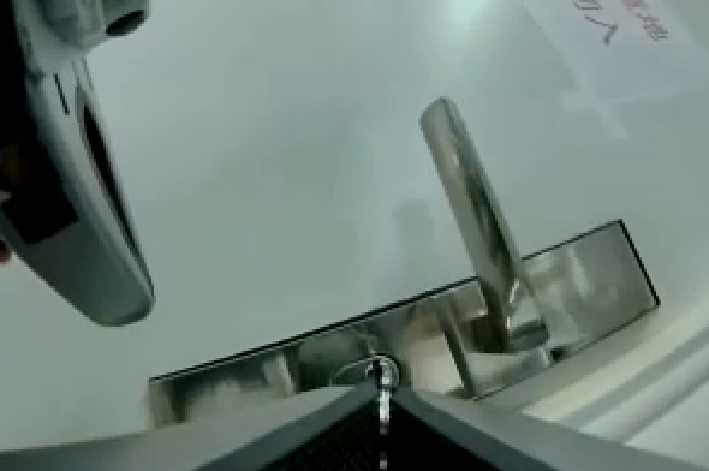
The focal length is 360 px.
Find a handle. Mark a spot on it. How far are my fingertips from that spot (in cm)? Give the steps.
Where the fingertips would meet: pixel (380, 380), depth ≈ 10.7 cm
Handle: pixel (515, 328), depth ≈ 15.6 cm
Forward = object depth − fingertip depth = 15.6 − 10.7 = 4.9 cm
Right of the fingertips ≈ 5.8 cm
Down from the fingertips ≈ 0.1 cm
Distance = √(forward² + right² + down²) = √(4.9² + 5.8² + 0.1²) = 7.6 cm
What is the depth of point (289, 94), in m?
0.263
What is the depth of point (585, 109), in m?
0.284
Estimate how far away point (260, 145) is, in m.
0.245
